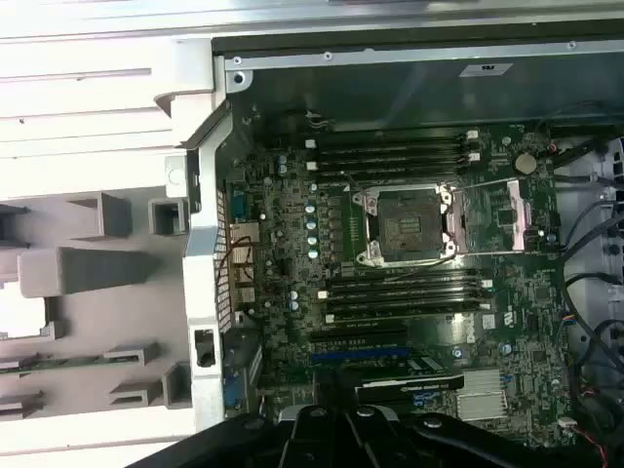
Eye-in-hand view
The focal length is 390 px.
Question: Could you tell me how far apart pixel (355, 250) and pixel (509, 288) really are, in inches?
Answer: 5.9 in

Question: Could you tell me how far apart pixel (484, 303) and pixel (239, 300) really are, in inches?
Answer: 8.6 in

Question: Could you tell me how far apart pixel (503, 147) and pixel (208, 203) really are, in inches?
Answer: 11.4 in

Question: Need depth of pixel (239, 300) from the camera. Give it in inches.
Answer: 13.4 in

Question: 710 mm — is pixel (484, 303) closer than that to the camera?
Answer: yes

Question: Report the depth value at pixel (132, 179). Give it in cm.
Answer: 37.5 cm

